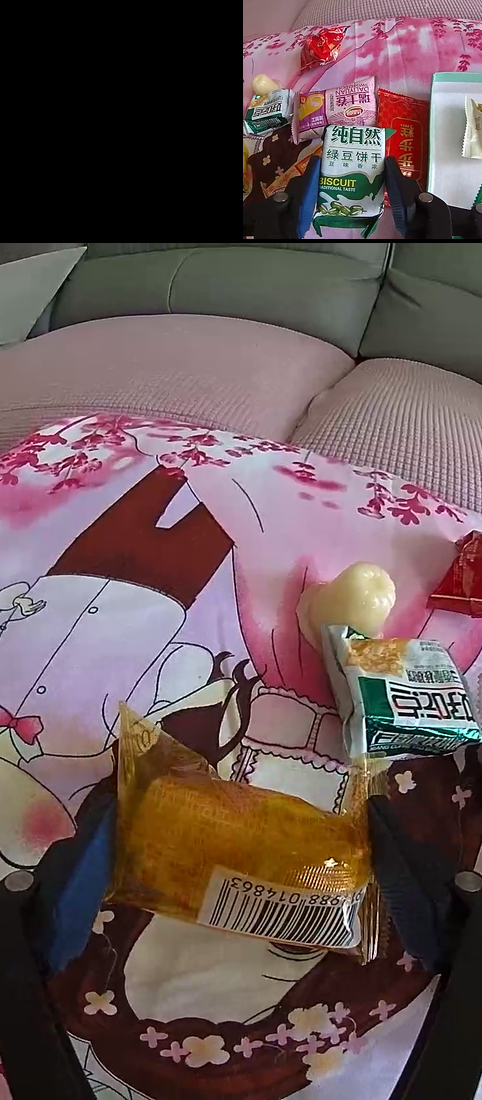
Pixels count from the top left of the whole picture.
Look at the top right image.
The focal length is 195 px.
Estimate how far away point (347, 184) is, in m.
0.103
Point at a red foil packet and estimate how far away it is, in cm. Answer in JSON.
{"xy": [321, 48], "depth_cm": 24.6}
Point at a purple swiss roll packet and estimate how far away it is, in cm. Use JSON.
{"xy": [337, 108], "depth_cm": 19.5}
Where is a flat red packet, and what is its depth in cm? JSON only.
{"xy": [403, 133], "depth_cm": 17.6}
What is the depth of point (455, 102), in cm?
19.0
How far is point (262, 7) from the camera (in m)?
0.578
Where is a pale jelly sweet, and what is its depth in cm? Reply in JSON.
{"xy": [263, 84], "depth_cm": 25.3}
